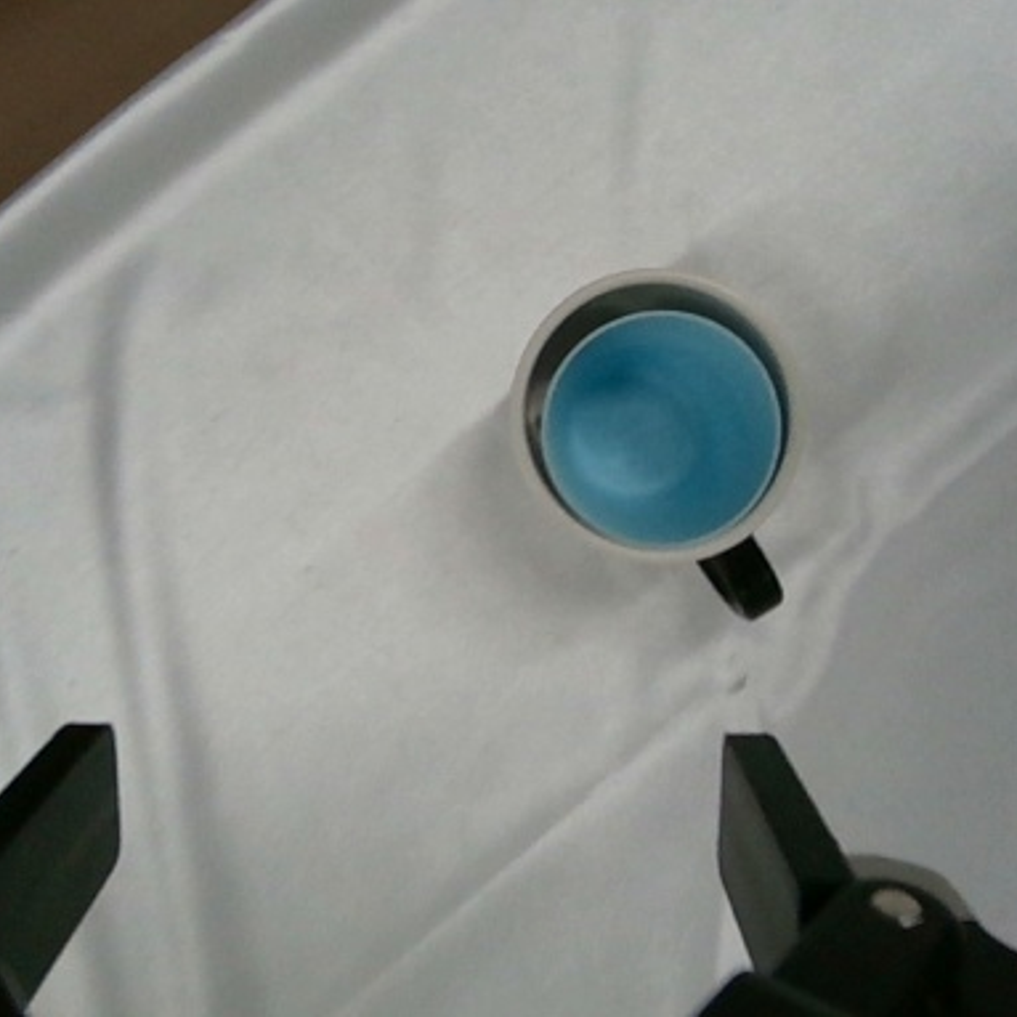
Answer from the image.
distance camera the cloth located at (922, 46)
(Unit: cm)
Approximately 41.9 cm.
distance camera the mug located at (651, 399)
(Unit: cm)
Approximately 33.5 cm.
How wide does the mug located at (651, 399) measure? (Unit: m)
That'd be about 0.086 m.
